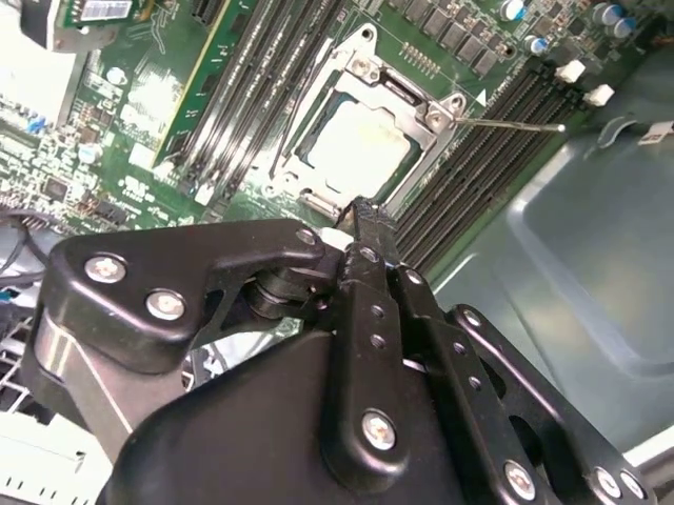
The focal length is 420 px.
1. In the actual world, the chip near column 358, row 146 is how far from the spot at column 396, row 257? I need it in m. Reply in plain English.
Estimated: 0.096 meters.
2. Give me the depth of the chip near column 358, row 146. I need it in m. Reply in plain English.
Close to 0.216 meters.
3. Say the depth of the spot at column 200, row 456. I need it in m. Reply in plain English.
Estimated at 0.054 meters.
4. Does the spot at column 326, row 338 lie farther from the camera than the spot at column 396, row 257? Return a boolean.
False
